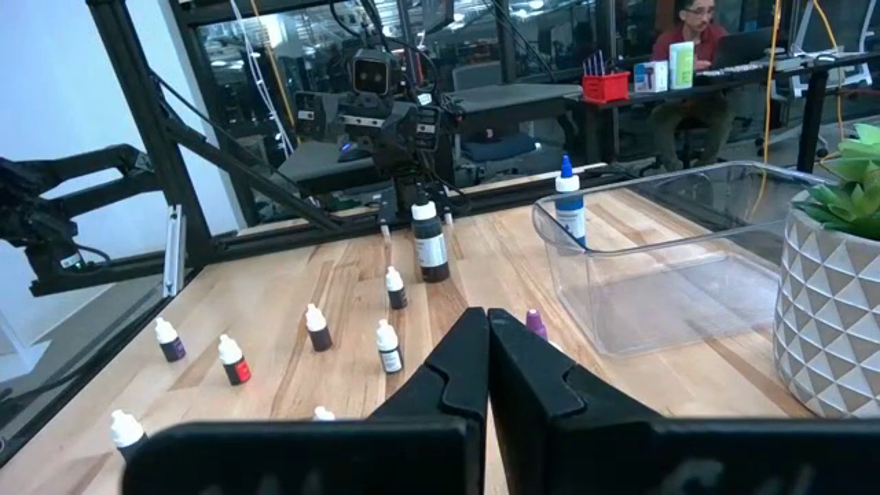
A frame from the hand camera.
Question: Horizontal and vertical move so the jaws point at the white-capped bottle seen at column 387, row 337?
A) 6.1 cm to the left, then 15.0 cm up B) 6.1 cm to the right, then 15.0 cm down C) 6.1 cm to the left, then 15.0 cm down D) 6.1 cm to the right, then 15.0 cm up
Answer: C) 6.1 cm to the left, then 15.0 cm down

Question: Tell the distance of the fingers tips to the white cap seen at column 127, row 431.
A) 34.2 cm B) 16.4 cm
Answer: A) 34.2 cm

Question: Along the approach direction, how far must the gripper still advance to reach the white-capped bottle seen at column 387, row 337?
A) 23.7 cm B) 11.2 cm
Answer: A) 23.7 cm

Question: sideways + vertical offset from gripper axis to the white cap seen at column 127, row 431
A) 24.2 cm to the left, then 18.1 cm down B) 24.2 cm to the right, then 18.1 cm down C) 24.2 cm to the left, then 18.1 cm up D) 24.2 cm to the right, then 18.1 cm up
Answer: A) 24.2 cm to the left, then 18.1 cm down

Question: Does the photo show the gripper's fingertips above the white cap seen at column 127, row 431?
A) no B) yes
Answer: B) yes

